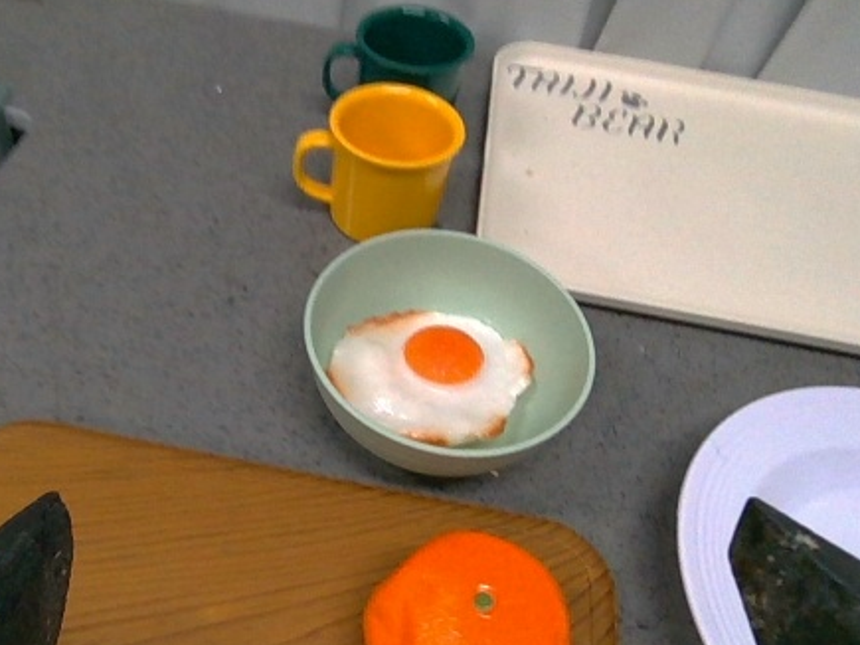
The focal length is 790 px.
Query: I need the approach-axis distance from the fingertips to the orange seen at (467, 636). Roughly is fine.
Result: 0.11m
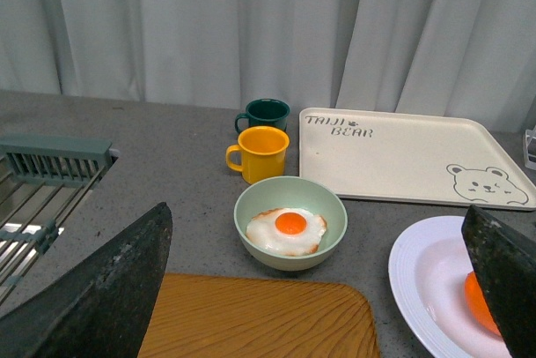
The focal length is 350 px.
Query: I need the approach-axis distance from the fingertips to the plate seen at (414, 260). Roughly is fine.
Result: 0.21m
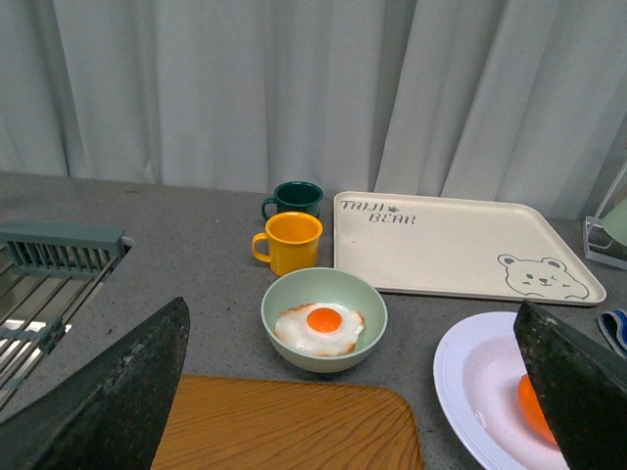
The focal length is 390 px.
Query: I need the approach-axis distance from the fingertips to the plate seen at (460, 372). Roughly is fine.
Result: 0.19m
